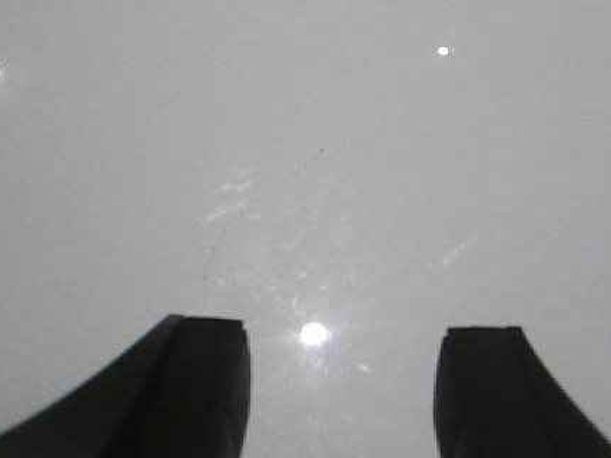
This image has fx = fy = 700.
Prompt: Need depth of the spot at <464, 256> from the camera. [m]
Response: 0.388 m

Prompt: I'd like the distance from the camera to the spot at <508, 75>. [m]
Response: 0.487 m

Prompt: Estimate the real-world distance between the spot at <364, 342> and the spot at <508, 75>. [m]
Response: 0.240 m

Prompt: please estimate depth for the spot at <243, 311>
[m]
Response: 0.376 m

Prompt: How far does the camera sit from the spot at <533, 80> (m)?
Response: 0.481 m

